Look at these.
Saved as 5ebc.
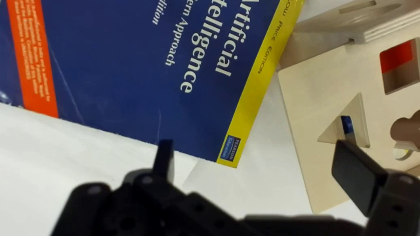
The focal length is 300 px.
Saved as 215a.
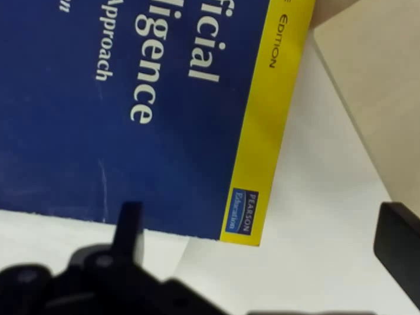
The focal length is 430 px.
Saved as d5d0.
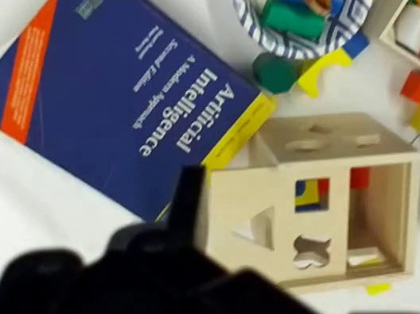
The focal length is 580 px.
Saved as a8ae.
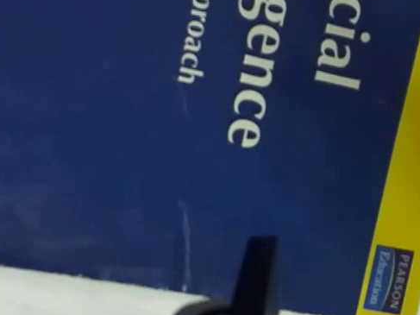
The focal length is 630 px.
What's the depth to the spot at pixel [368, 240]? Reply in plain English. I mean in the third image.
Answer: The spot at pixel [368, 240] sits about 653 mm away.
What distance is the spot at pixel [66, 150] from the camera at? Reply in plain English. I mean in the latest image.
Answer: 233 mm or so.
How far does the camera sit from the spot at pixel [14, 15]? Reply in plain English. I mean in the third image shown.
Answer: I'd say 577 mm.
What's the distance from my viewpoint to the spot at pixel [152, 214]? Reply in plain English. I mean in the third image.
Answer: Estimated at 625 mm.
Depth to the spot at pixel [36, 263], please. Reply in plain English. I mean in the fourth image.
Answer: Around 235 mm.
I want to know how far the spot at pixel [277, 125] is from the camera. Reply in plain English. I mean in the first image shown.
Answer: Close to 341 mm.
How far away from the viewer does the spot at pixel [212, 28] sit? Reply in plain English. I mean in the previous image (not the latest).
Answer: 606 mm or so.
